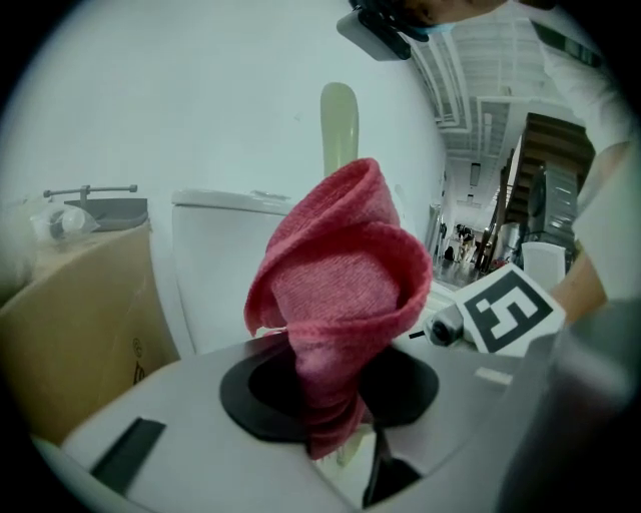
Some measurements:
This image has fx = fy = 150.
Q1. Does this frame include the cloth?
A1. Yes

Q2. In this photo, does the point at <228, 293> lie less than 60 cm from the point the shot was taken from?
A2. Yes

